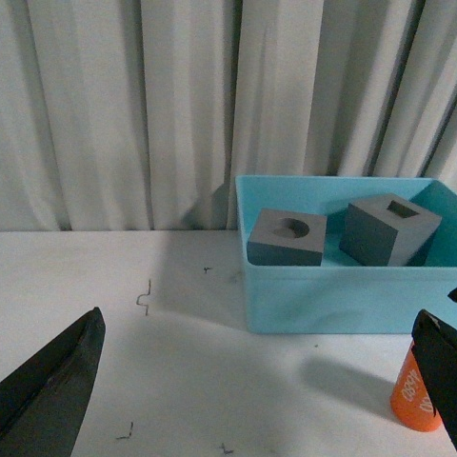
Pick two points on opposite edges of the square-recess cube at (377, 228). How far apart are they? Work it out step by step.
Actual size ~ 12.1 cm
Opposite edges: (346, 216), (428, 248)
Size in the image = sqrt((428 - 346)**2 + (248 - 216)**2) = 88 px
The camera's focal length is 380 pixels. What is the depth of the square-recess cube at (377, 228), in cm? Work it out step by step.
Distance from the camera = focal length * actual size / size in the image = 380 * 12.1 / 88 = 52.2 cm
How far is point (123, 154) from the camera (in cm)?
55.6
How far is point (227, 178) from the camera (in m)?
0.585
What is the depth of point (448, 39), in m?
0.479
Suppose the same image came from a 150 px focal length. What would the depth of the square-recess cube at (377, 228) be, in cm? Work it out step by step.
Distance from the camera = focal length * actual size / size in the image = 150 * 12.1 / 88 = 20.6 cm
